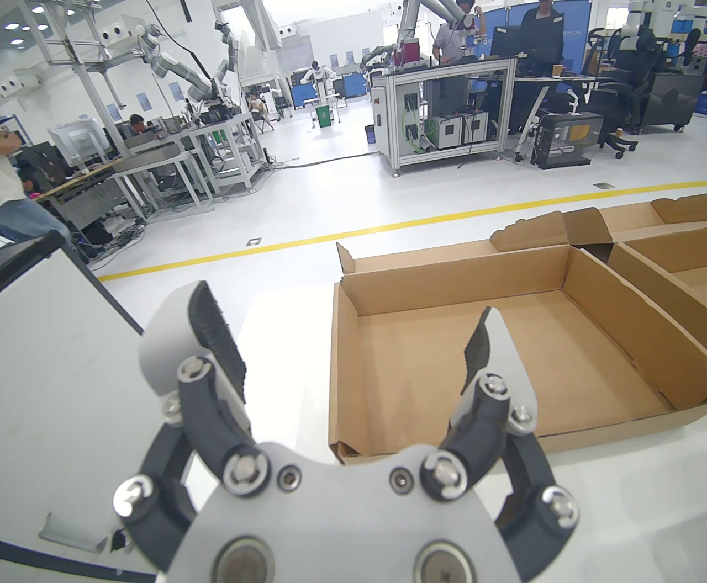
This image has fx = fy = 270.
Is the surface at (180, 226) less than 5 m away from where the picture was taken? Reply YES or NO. YES
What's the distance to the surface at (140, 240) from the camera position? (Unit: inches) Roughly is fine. Looking through the camera, the surface at (140, 240) is about 114 in away.
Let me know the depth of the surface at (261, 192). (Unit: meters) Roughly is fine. The surface at (261, 192) lies at roughly 3.31 m from the camera.
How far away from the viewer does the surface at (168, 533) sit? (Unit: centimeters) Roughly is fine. Along the camera's viewing axis, the surface at (168, 533) is 5 cm out.
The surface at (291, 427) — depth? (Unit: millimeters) Seen from the camera, the surface at (291, 427) lies at a depth of 293 mm.
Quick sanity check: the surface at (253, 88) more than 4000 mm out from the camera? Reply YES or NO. YES
